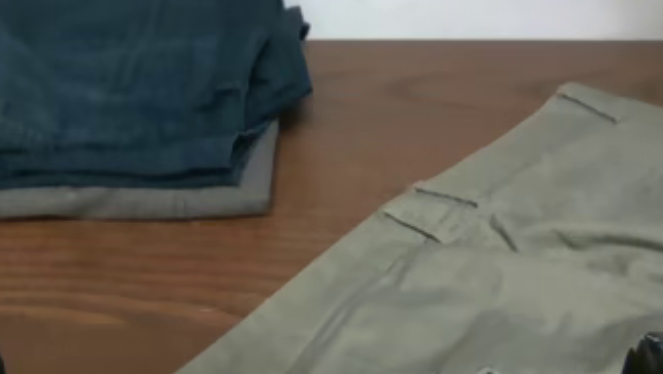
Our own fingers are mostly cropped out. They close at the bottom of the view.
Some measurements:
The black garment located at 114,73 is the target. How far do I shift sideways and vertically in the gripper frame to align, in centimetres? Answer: Left 14.1 cm / down 8.7 cm
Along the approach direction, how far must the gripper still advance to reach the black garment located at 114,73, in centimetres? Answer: 35.5 cm
